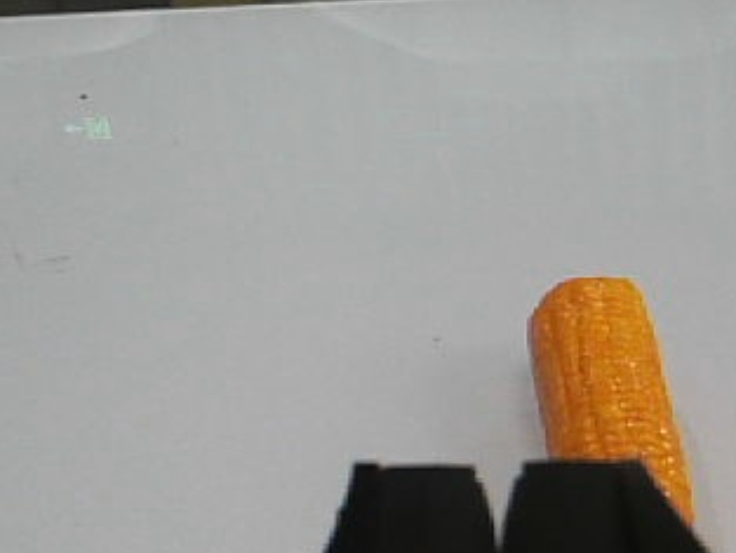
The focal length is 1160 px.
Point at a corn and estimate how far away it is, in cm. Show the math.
Location: (596, 358)
Edges: (543, 421), (667, 392)
Apparent span = sqrt((667 - 543)^2 + (421 - 392)^2) = 127 px
Physical span ≈ 3.9 cm
Distance from the camera = focal length * physical span / apparent span = 1160 * 3.9 / 127 = 35.6 cm
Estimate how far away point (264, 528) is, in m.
0.368
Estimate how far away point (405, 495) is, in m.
0.108
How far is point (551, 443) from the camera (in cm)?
35.3
